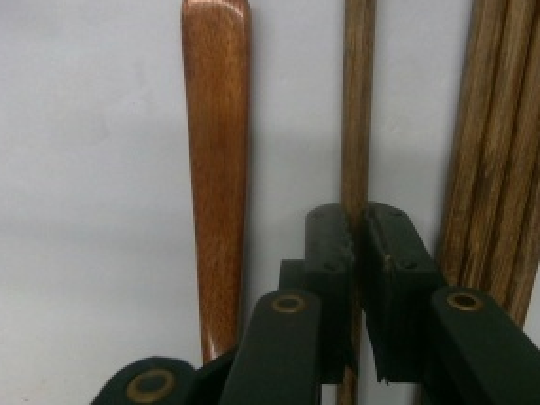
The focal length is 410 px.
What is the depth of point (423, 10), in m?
0.097
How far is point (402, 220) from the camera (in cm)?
8.7
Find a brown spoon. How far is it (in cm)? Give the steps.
Location: (216, 135)
Edges: (192, 176), (247, 176)
Span in pixels = 247 - 192 = 55 px
Real span ≈ 1.3 cm
Depth = focal length * real span / span in pixels = 410 * 1.3 / 55 = 9.7 cm
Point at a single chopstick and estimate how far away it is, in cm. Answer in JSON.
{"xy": [355, 95], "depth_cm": 9.9}
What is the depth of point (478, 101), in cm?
9.7
